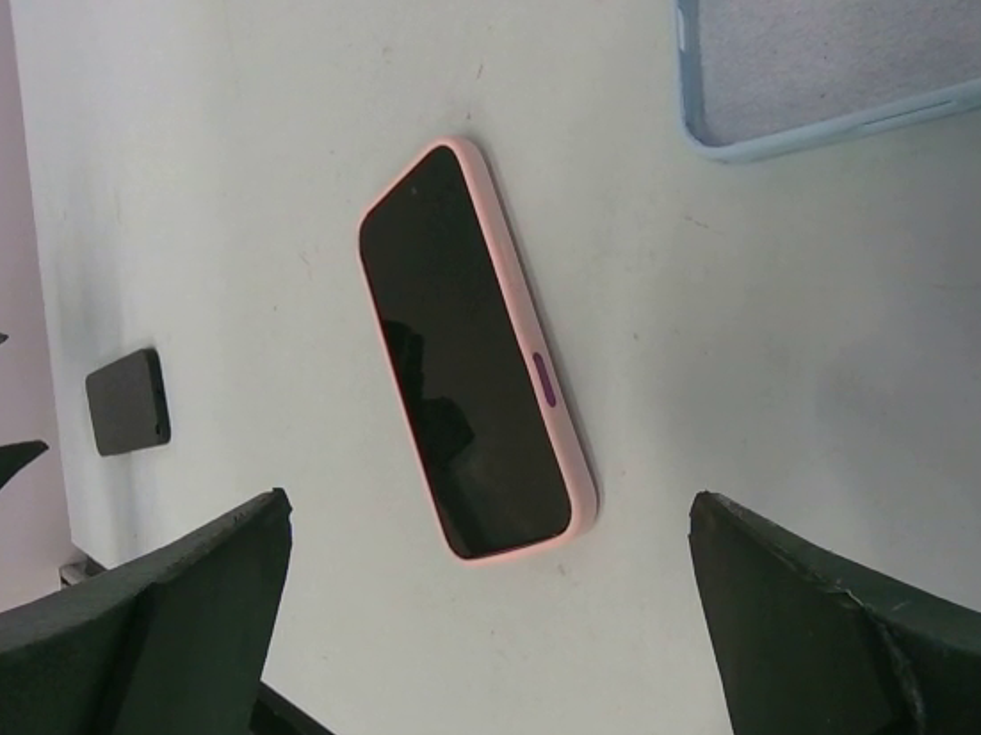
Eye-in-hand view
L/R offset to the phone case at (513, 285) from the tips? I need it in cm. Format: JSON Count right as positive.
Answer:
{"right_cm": 0.7}
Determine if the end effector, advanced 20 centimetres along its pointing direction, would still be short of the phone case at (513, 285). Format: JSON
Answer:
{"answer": false}
